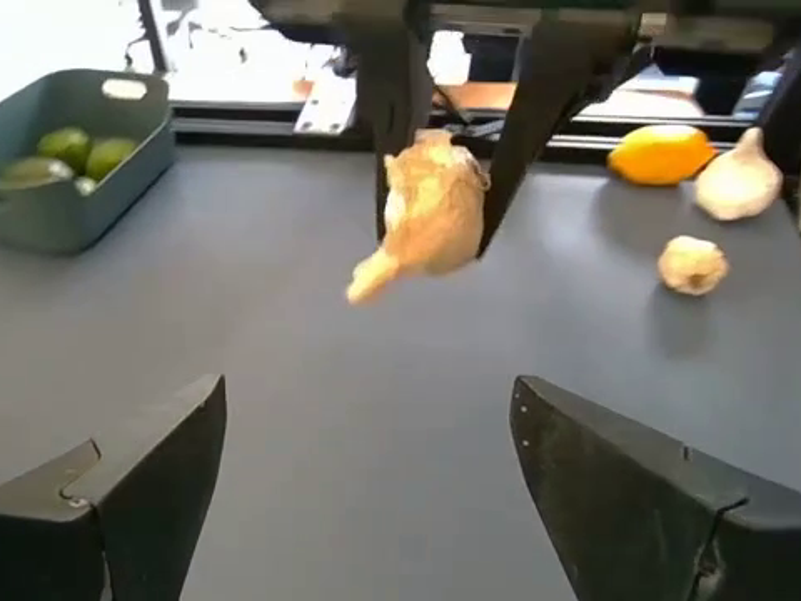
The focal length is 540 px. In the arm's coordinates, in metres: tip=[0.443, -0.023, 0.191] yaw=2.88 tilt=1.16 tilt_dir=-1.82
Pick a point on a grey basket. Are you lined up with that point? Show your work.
Grey basket: pixel (35, 217)
Where the gripper would land if lowered straight down: below the picture
Gap right in the picture ≈ -0.242 m
Gap up in the picture ≈ 0.285 m
Picture right, in the arm's axes = (cos(yaw), sin(yaw)) = (cos(2.88), sin(2.88)) = (-0.966, 0.259)
Picture up, in the arm's axes = (-sin(yaw), cos(yaw)) = (-0.259, -0.966)
Move = gap right × picture right + gap up × picture up = -0.242 × (-0.966, 0.259) + 0.285 × (-0.259, -0.966) = (0.160, -0.338) m
Target = tip + move = (0.443, -0.023) + (0.160, -0.338) = (0.603, -0.361) m
Length of the move = √(0.160² + (-0.338)²) = 0.374 m
Lined up (within 0.02 m)? 0.374 ≥ 0.02, so no
